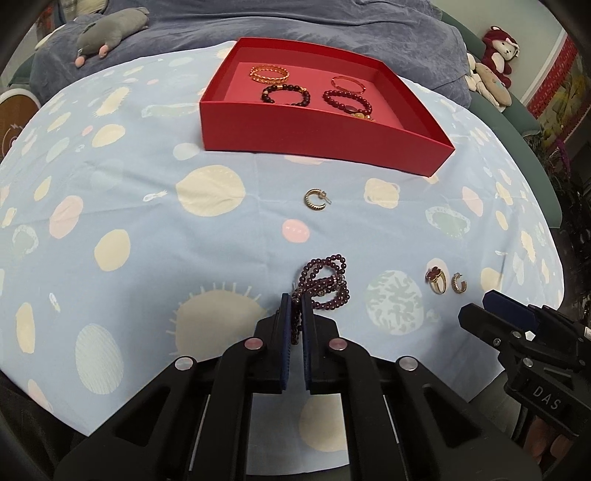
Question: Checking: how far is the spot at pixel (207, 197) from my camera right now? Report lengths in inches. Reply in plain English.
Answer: 6.2 inches.

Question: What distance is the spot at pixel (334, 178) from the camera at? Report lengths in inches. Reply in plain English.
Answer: It's roughly 7.3 inches from the lens.

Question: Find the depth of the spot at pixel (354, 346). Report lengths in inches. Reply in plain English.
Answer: Approximately 3.0 inches.

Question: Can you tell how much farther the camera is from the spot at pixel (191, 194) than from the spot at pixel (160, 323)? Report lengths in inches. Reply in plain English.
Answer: 1.7 inches behind.

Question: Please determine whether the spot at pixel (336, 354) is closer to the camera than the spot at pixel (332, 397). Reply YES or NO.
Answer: YES

